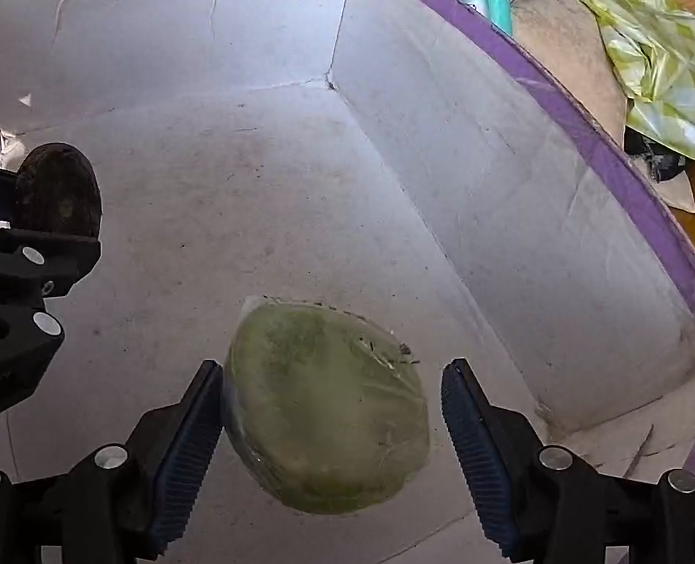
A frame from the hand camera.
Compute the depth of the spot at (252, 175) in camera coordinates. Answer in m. Around 0.245 metres
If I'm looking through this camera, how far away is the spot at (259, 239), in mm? Around 224 millimetres
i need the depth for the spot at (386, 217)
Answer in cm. Around 25.1 centimetres
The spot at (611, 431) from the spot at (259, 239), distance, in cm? Around 18.8 centimetres
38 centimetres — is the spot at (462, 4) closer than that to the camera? Yes
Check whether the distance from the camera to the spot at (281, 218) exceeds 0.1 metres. Yes
